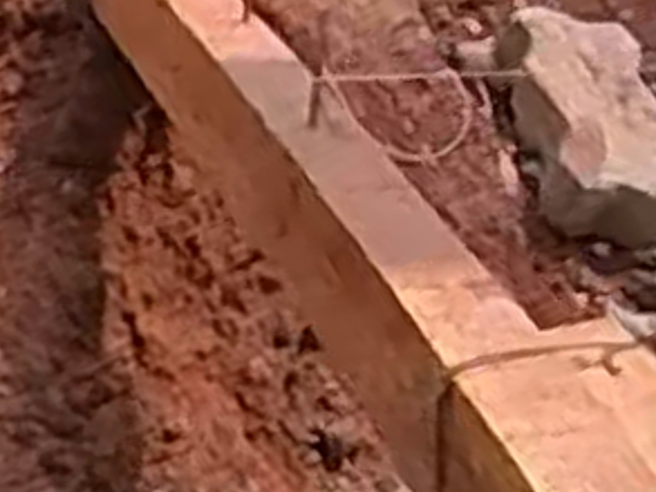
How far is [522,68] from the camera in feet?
4.217

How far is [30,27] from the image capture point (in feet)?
3.183

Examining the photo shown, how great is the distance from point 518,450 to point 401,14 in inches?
38.42

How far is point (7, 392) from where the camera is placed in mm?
766

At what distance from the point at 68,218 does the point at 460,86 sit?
0.503m

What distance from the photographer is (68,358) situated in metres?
0.802

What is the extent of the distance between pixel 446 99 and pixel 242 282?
1.119 ft

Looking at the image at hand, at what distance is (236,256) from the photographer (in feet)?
3.277

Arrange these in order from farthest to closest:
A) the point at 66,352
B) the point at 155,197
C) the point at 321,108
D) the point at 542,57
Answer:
1. the point at 542,57
2. the point at 155,197
3. the point at 66,352
4. the point at 321,108

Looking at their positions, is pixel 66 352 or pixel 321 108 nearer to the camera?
pixel 321 108

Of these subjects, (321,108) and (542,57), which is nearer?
(321,108)

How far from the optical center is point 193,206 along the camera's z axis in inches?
38.69

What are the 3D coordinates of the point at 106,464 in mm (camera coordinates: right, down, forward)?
(-104, 102, 740)

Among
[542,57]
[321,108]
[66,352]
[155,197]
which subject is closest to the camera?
[321,108]

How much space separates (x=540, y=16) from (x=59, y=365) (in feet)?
2.092

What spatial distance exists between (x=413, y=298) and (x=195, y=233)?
1.590ft

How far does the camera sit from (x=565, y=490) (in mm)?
417

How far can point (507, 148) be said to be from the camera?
4.067ft

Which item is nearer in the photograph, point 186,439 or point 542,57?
point 186,439

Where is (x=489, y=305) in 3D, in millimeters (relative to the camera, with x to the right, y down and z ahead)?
(52, 19, 508)

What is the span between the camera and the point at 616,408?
0.462m

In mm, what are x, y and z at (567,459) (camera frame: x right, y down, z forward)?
(65, 58, 431)

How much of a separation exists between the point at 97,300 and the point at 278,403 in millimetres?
231
